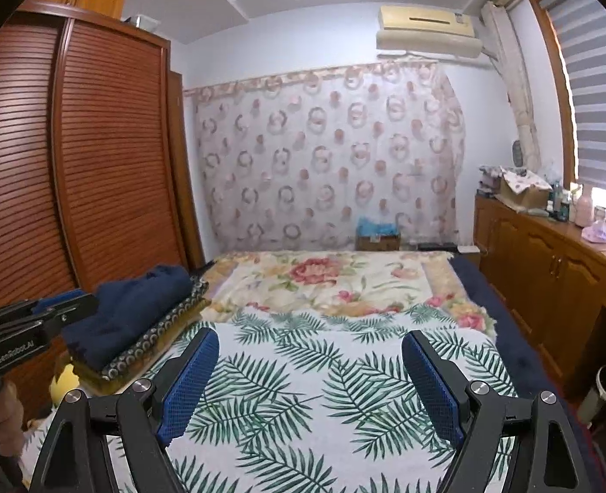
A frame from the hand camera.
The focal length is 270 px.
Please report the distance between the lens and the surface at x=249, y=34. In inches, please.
70.2

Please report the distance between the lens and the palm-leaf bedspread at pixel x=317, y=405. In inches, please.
11.4

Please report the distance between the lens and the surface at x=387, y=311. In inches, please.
36.1

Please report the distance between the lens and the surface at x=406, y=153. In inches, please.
73.8

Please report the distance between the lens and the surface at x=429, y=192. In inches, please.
75.3

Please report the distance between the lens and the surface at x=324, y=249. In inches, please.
88.2

